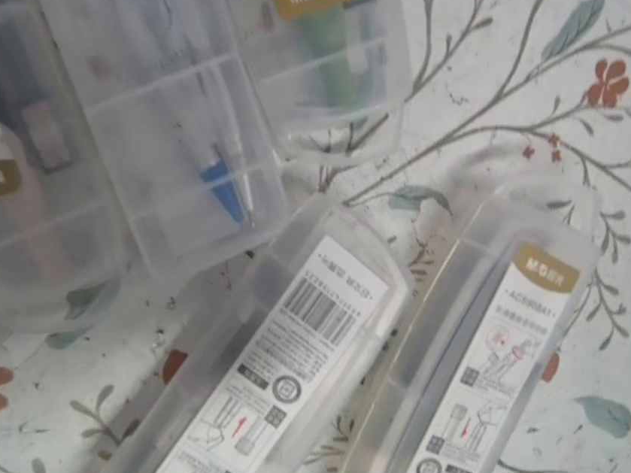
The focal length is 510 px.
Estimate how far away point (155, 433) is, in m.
0.141
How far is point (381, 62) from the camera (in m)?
0.136
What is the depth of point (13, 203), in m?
0.120
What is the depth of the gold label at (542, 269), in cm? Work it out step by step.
True size ≈ 2.1 cm
Endpoints: (517, 255), (574, 286)
Size in the image = sqrt((574 - 517)^2 + (286 - 255)^2) = 65 px
Depth = focal length * true size / size in the image = 510 * 2.1 / 65 = 16.5 cm
